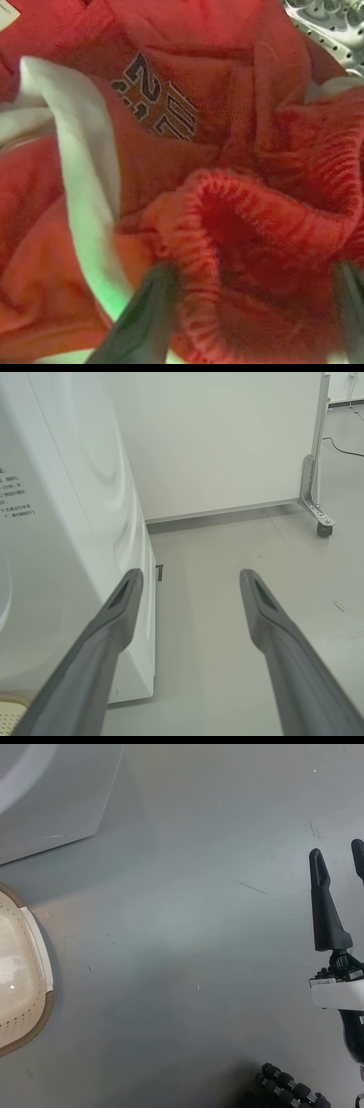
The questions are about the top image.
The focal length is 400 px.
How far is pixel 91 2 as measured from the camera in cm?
24.1

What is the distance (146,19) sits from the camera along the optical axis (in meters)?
0.221

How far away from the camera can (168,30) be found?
21.7 cm

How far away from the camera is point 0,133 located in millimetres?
134
